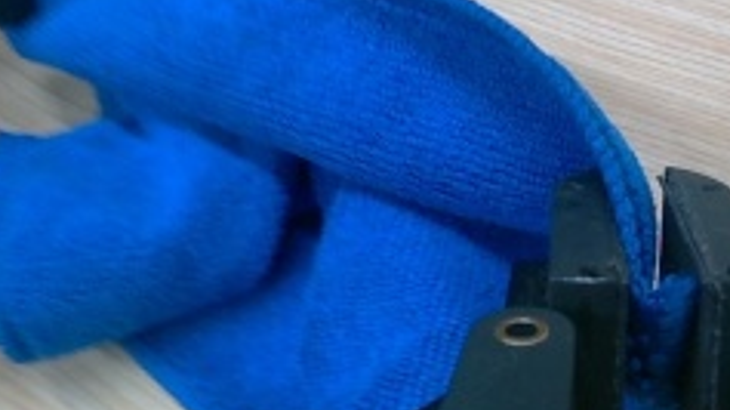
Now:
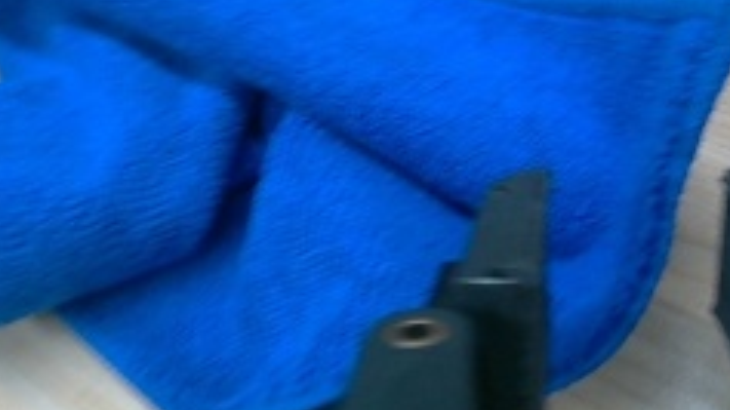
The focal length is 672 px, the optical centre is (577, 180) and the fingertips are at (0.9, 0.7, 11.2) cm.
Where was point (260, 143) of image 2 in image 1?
[311, 194]
